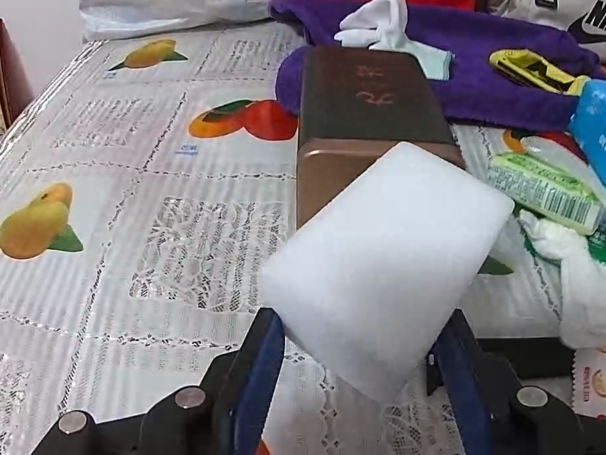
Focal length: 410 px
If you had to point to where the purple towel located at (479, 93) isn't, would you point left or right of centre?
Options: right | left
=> left
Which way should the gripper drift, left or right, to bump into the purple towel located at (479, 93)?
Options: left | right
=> right
